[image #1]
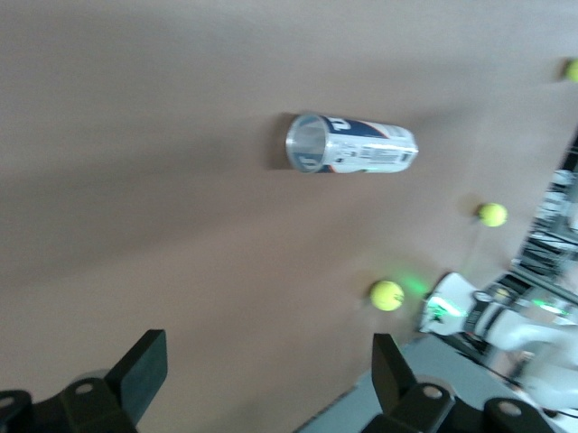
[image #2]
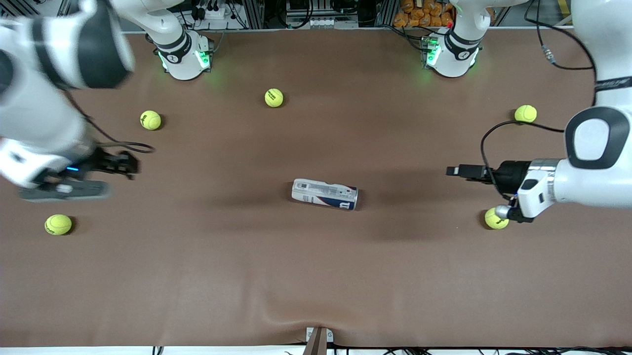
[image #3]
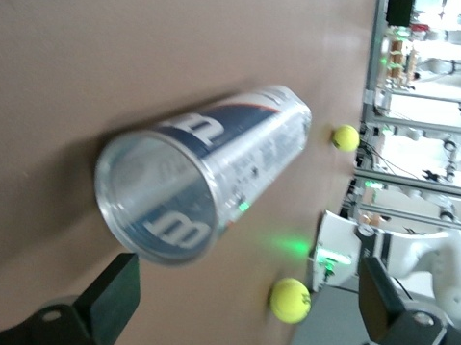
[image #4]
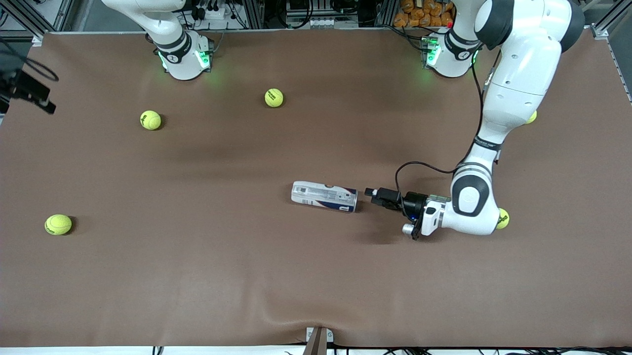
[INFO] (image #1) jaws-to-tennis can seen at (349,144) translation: 8.5 cm to the right, 13.4 cm up and 30.0 cm forward
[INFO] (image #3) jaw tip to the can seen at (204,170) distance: 5.9 cm
